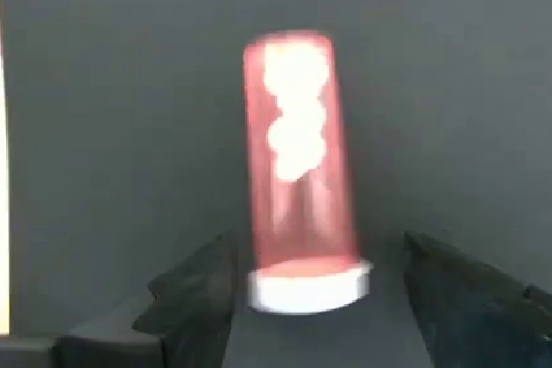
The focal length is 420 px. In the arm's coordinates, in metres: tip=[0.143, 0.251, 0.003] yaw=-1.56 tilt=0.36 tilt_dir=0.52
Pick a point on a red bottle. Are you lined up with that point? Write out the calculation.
Red bottle: at (300, 168)
Going straight down, the gripper lands at: (318, 248)
Error right in the image ≈ -0.005 m
Error up in the image ≈ 0.020 m
Image right, in the arm's axes = (cos(yaw), sin(yaw)) = (cos(-1.56), sin(-1.56)) = (0.011, -1.000)
Image up, in the arm's axes = (-sin(yaw), cos(yaw)) = (1.000, 0.011)
Move = error right × image right + error up × image up = -0.005 × (0.011, -1.000) + 0.020 × (1.000, 0.011) = (0.020, 0.005) m
Goal = tip + move = (0.143, 0.251) + (0.020, 0.005) = (0.163, 0.256) m
Length of the move = √(0.020² + 0.005²) = 0.021 m
Lined up (within 0.02 m)? 0.021 ≥ 0.02, so no
